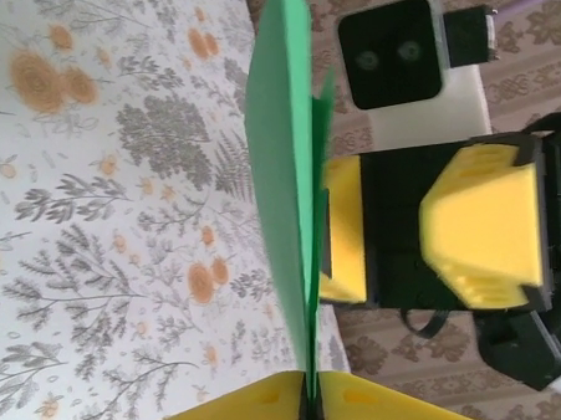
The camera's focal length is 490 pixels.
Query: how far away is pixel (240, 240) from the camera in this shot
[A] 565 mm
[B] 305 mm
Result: A
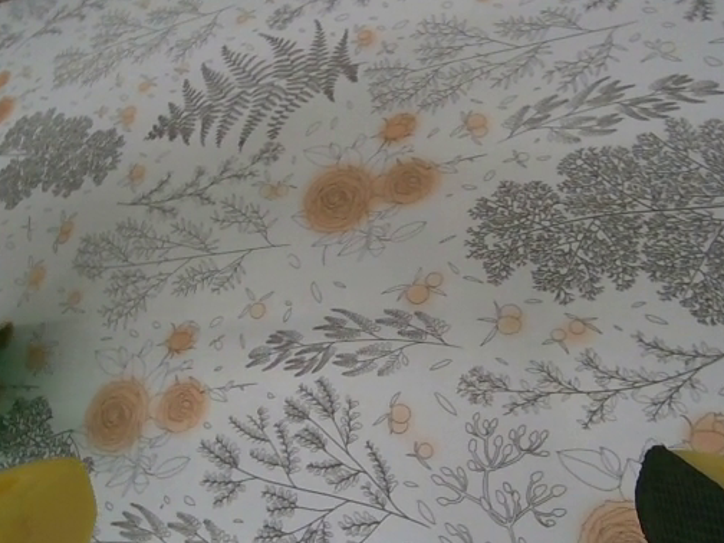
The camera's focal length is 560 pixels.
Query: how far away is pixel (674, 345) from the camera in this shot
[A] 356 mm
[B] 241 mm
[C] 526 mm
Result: B
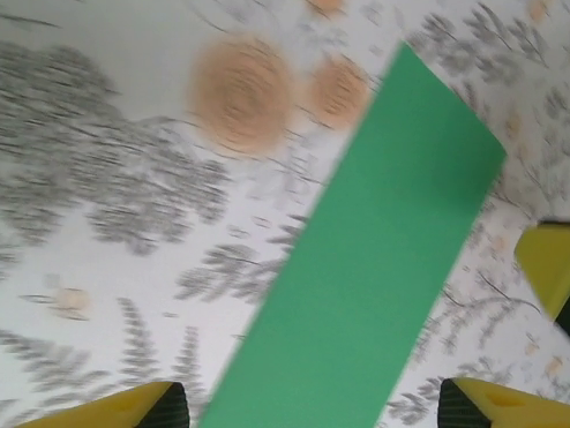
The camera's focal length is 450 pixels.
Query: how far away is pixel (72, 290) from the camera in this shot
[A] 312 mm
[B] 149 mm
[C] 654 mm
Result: B
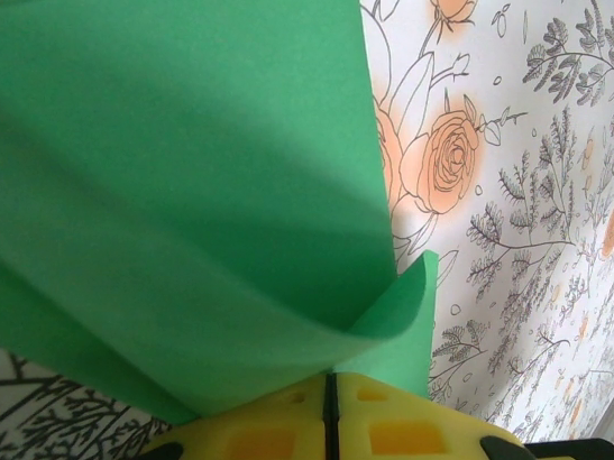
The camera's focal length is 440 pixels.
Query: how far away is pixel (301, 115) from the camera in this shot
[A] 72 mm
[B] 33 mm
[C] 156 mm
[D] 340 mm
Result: A
